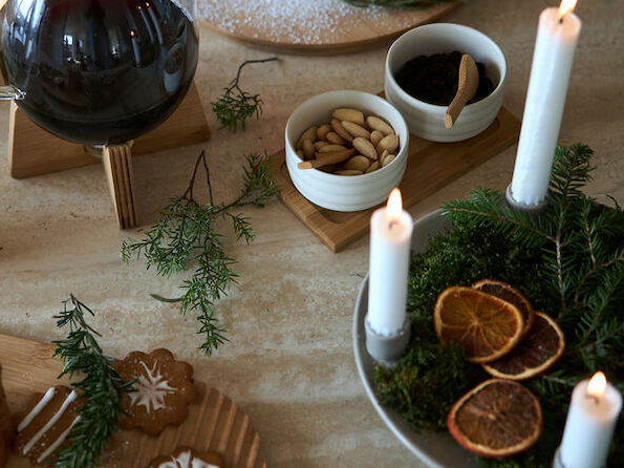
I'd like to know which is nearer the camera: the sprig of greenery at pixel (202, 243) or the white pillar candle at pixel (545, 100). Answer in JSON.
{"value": "white pillar candle"}
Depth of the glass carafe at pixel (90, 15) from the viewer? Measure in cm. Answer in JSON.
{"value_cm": 107.7}
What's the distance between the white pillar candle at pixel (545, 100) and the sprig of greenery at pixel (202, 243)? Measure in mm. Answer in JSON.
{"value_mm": 281}
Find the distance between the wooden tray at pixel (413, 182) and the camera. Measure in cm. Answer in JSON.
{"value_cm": 118.9}
